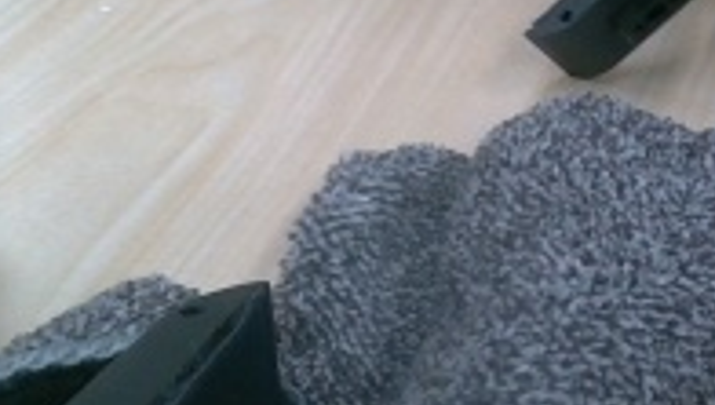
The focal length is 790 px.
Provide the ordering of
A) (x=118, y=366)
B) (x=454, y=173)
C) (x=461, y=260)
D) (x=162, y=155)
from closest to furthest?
1. (x=118, y=366)
2. (x=461, y=260)
3. (x=454, y=173)
4. (x=162, y=155)

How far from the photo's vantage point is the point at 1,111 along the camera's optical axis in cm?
20.7

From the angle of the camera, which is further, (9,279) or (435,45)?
(435,45)

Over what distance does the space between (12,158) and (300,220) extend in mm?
74

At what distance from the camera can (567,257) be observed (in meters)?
0.130

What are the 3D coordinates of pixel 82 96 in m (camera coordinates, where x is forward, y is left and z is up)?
(0.210, 0.065, 0.025)

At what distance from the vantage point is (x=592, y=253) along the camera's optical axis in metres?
0.129

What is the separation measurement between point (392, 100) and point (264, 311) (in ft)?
0.384

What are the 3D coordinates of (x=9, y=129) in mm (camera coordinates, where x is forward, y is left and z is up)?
(203, 80, 16)

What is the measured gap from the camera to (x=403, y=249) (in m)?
0.157

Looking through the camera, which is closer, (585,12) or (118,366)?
(118,366)

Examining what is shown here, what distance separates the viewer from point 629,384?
105 millimetres

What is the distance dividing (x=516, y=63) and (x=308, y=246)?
0.088 m

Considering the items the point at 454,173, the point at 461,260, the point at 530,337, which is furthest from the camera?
the point at 454,173

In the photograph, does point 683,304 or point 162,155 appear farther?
point 162,155

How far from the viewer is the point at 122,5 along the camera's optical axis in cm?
23.1

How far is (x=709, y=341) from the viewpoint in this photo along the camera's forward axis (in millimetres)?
117

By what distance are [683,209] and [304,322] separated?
0.071 metres

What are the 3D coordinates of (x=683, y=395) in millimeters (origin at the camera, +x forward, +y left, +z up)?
(109, -48, -28)

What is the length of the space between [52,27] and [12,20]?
11mm

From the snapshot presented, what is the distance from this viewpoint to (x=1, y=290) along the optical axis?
17.4cm

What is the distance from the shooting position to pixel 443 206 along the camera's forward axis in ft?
0.538

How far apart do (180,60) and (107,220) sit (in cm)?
5.2
